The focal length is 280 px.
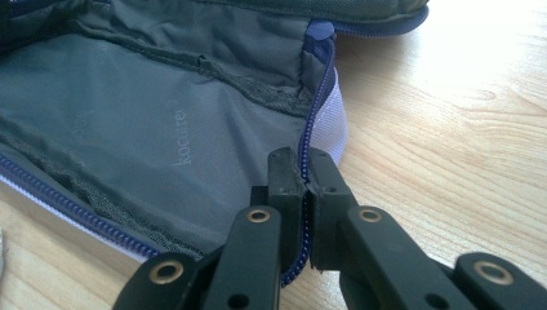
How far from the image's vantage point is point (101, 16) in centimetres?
19.1

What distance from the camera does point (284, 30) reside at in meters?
0.14

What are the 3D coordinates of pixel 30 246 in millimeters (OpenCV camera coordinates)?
(-107, 40, 123)

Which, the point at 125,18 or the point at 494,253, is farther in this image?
the point at 125,18

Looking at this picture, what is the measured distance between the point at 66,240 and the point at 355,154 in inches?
5.43

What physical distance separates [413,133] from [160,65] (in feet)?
0.50

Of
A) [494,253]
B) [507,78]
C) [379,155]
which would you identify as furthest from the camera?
[507,78]

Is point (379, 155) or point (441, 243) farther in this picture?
point (379, 155)

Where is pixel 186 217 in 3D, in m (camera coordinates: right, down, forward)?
(-0.032, 0.023, 0.103)

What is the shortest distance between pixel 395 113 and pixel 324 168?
0.278 ft

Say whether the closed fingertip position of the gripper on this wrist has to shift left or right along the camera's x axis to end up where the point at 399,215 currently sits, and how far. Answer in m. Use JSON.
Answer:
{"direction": "right", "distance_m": 0.045}

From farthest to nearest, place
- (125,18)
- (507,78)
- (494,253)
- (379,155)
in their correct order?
(125,18) > (507,78) > (379,155) > (494,253)

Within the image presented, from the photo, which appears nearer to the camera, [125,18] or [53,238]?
[53,238]

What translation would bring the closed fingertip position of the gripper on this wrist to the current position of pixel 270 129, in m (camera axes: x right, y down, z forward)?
(-0.010, -0.018, 0.021)

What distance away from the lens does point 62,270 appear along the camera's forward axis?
116mm

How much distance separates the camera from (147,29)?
18.1cm

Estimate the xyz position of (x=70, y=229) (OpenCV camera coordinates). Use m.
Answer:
(-0.092, 0.034, 0.126)

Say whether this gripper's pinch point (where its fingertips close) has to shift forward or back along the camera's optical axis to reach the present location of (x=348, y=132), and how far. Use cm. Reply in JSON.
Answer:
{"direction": "forward", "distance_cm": 3.2}

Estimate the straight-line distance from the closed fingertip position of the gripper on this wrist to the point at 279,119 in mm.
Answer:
35

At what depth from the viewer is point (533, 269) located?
0.346ft

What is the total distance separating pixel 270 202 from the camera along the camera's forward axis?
0.07 m

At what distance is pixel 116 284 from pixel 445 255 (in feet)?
0.43

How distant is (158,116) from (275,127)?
65 millimetres

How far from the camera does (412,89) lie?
15.8 cm

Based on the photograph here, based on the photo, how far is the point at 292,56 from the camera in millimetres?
137

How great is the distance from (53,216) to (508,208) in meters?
0.20

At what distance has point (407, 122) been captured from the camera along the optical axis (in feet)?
0.48
